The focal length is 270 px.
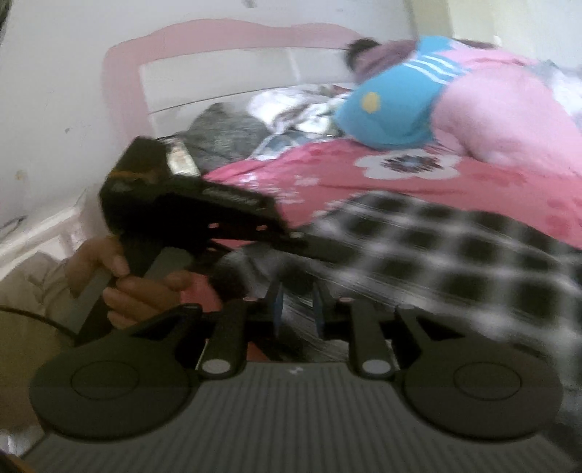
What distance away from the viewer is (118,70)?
2.244ft

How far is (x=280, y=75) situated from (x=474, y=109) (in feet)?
2.764

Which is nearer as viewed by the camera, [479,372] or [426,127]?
[479,372]

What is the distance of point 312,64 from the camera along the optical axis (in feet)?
3.713

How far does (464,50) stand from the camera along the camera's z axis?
0.459 metres

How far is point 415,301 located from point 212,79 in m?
0.998

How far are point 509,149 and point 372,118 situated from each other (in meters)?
0.349

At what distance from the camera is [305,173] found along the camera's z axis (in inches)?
22.81

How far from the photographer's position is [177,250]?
19.0 cm

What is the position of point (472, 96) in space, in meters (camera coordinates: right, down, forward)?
(0.364, -0.259, 0.430)

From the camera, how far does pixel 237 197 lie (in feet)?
0.551

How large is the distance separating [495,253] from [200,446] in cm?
26.3

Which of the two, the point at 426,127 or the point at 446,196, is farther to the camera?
the point at 426,127

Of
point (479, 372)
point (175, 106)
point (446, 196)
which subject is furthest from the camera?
point (175, 106)

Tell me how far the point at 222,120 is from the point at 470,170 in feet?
2.298

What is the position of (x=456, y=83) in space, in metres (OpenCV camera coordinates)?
(0.344, -0.296, 0.450)

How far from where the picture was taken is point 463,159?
516 millimetres

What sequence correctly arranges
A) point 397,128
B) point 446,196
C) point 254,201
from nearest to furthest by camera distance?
point 254,201, point 446,196, point 397,128

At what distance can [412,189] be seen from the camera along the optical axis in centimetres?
42.4

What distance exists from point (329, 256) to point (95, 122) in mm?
918

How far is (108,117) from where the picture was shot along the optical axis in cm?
70.5

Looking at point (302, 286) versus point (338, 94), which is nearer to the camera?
point (302, 286)

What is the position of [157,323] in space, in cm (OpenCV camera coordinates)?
(-4.1, 3.0, 7.0)
